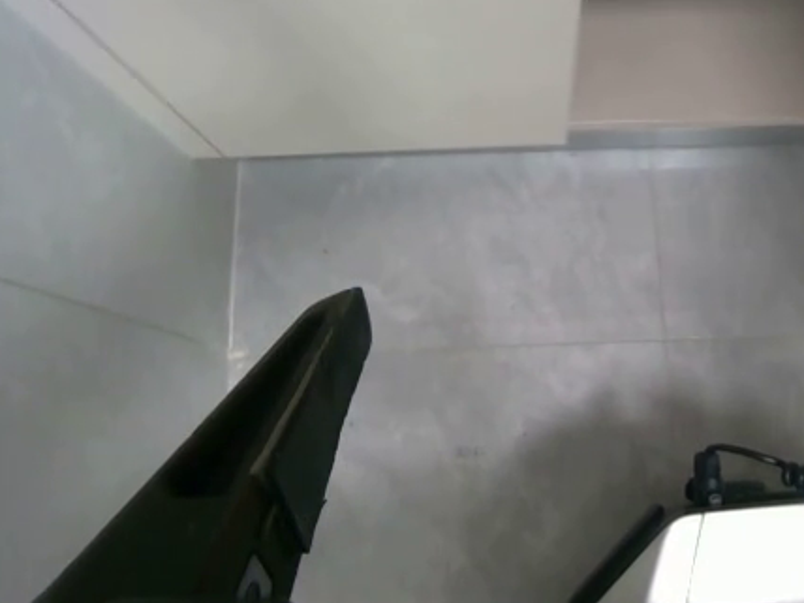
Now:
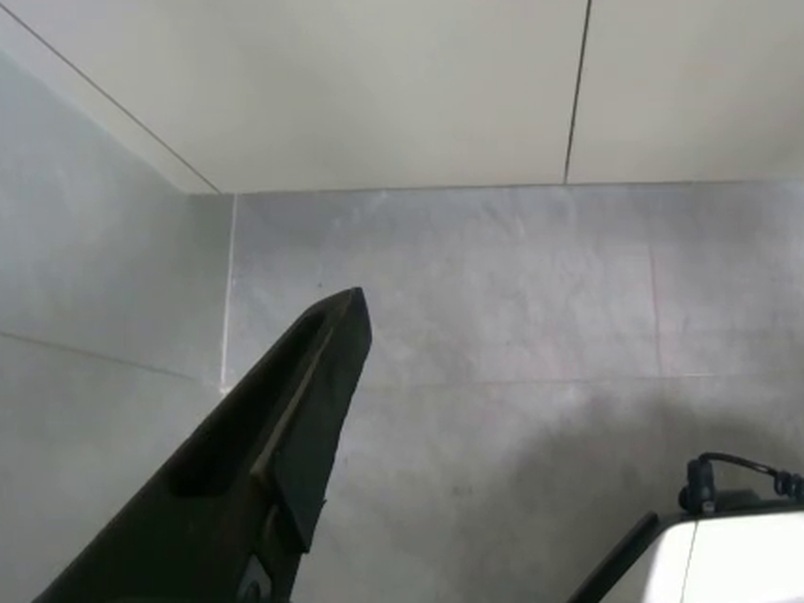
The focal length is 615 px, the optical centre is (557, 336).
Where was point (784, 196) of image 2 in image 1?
[789, 159]
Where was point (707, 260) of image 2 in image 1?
[711, 223]
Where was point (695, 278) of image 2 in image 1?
[700, 242]
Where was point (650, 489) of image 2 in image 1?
[655, 451]
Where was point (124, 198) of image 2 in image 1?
[130, 159]
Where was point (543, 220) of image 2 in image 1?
[547, 185]
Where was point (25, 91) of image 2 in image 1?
[28, 45]
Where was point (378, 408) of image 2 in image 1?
[384, 372]
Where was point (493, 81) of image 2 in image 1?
[493, 33]
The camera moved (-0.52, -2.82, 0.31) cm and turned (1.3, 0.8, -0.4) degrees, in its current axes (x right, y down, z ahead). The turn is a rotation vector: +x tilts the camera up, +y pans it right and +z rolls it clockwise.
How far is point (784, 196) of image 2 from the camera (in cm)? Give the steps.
In image 1: (789, 159)
Lens distortion: small
Corrected for the turn = (789, 159) rotated by (-1.3, -0.8, 0.4) degrees = (779, 176)
Disparity in y = 176 − 196 = -20 px
Pixels from centre = 176 − 336 = -160 px
Depth = (focal length × move down − pixels from centre × move ahead) / disparity = (615 × (-2.82) − (-160) × 0.31) / (-20) = (-1734.3 − (-49.6)) / (-20) = -1684.7 / (-20) = 84.2 cm
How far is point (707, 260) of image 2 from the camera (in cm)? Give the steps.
In image 1: (711, 223)
Lens distortion: small
Corrected for the turn = (711, 223) rotated by (-1.3, -0.8, 0.4) degrees = (702, 239)
Disparity in y = 239 − 260 = -21 px
Pixels from centre = 239 − 336 = -97 px
Depth = (focal length × move down − pixels from centre × move ahead) / disparity = (615 × (-2.82) − (-97) × 0.31) / (-21) = (-1734.3 − (-30.07)) / (-21) = -1704.23 / (-21) = 81.2 cm
